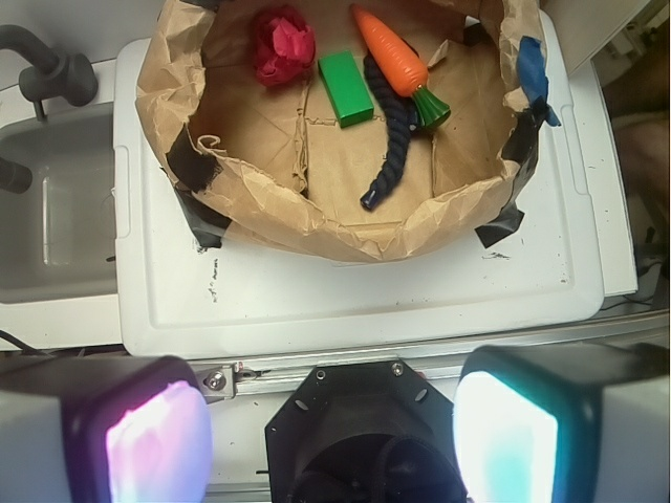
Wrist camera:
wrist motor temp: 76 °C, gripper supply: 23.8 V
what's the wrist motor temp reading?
76 °C
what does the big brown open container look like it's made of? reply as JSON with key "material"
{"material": "brown paper"}
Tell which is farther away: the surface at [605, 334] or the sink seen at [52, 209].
The sink seen at [52, 209]
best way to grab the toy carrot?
Close the fingers gently across the middle of its orange body and lift it straight up.
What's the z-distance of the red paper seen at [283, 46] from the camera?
Approx. 24.7 cm
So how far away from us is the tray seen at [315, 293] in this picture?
Approx. 28.0 cm
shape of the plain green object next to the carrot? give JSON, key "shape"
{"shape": "rectangular block"}
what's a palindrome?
A palindrome is a word or phrase that reads the same forwards and backwards, like "level".
